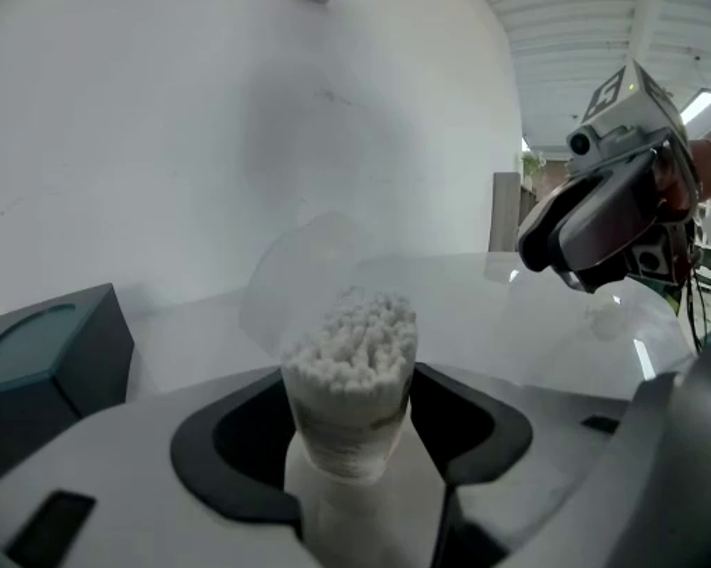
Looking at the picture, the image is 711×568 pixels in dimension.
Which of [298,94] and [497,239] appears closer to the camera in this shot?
[298,94]

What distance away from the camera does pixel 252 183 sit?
0.27m

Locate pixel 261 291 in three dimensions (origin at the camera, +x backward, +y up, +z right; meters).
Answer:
(-0.294, -0.013, -0.138)

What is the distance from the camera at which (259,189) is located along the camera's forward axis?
0.902 ft

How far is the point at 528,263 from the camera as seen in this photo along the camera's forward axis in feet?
0.35

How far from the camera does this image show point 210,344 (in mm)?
179

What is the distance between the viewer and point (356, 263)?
423 millimetres

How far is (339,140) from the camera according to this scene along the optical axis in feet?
1.08

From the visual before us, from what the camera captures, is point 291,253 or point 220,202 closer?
point 220,202

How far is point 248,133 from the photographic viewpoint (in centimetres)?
23.8

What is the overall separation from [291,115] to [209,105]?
126mm

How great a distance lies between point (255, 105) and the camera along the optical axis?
228 millimetres

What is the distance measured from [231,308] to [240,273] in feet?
0.22

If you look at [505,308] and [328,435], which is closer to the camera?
[328,435]

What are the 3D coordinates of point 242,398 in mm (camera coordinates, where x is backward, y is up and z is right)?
(-62, -38, -37)

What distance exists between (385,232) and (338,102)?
0.938 feet

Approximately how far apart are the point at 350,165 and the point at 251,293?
28.5 cm

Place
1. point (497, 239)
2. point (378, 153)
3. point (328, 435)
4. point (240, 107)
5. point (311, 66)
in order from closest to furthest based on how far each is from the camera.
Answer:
1. point (328, 435)
2. point (240, 107)
3. point (311, 66)
4. point (378, 153)
5. point (497, 239)

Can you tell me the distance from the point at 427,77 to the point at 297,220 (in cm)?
57.9

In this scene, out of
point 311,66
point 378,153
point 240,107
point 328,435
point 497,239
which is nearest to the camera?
point 328,435

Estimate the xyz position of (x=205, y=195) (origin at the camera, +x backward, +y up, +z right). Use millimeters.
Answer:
(-231, 115, -202)

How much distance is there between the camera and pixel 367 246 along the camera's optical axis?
1.439ft

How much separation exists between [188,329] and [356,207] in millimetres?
337
